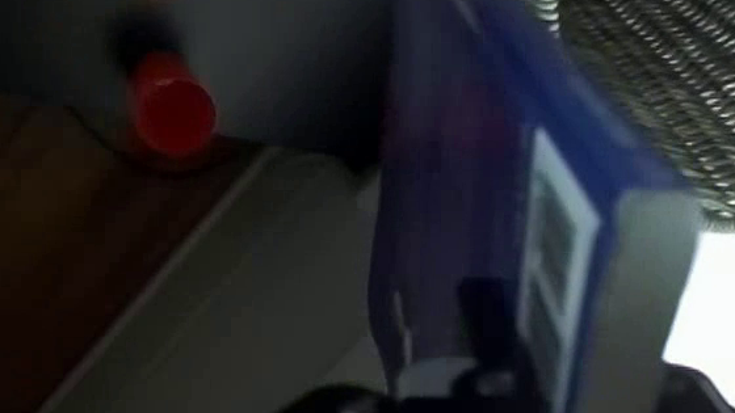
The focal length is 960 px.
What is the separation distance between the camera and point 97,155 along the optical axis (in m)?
1.479

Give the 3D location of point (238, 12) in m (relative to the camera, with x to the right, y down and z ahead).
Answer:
(-0.131, -0.196, 0.977)

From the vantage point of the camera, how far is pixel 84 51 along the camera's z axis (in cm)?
94.4

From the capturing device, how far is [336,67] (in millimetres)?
1041

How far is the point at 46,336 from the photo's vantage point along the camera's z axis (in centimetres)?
160.2

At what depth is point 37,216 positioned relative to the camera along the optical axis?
1.496 metres

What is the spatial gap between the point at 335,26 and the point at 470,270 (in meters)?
0.875

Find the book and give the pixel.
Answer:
(461, 152)

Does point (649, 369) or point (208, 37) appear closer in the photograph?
point (649, 369)

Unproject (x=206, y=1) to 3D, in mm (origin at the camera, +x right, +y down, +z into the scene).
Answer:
(-160, -203, 960)

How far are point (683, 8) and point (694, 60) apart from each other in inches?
1.74

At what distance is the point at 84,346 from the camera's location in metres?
1.635

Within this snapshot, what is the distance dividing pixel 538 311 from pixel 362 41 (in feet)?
3.047

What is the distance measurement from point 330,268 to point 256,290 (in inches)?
6.36

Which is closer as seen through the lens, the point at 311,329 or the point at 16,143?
the point at 311,329

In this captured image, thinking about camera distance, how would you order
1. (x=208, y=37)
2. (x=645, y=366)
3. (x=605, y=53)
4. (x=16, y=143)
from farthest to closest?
(x=16, y=143)
(x=208, y=37)
(x=605, y=53)
(x=645, y=366)

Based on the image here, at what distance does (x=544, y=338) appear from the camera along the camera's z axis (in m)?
0.125

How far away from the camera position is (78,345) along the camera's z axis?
1631mm
